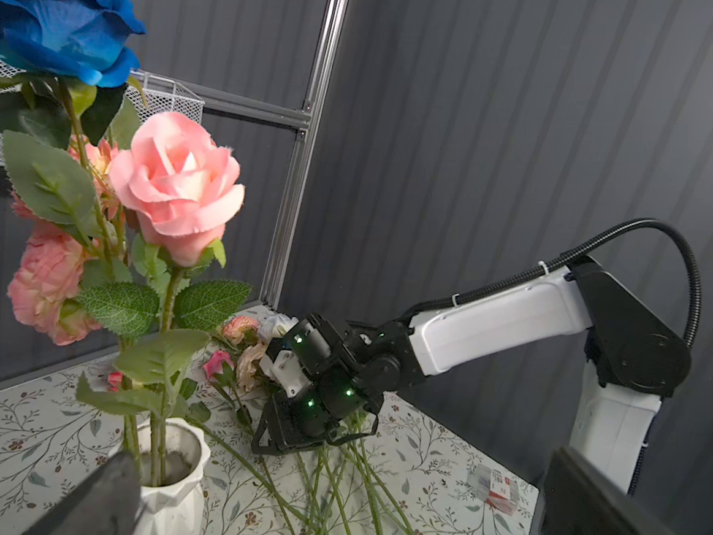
### Without touching the camera, which way should the deep blue rose at (53, 24) be moved sideways so that it's centred horizontally in the frame? Answer in JSON.
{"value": "right"}

### The deep blue rose at (53, 24) is fixed in place; which horizontal direction should the pink rose at (176, 175) be shifted to reach it? Answer in JSON.
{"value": "left"}

### vertically in the picture, does the pink rose at (176, 175) go down or up to reach the deep blue rose at (53, 24)? Answer in JSON.
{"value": "up"}

